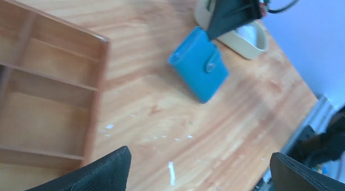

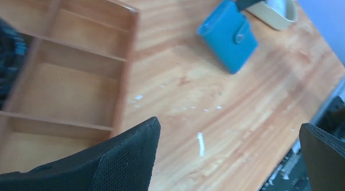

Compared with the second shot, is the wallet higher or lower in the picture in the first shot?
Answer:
lower
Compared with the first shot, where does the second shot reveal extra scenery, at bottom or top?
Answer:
bottom
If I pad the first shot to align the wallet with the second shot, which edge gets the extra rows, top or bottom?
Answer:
bottom
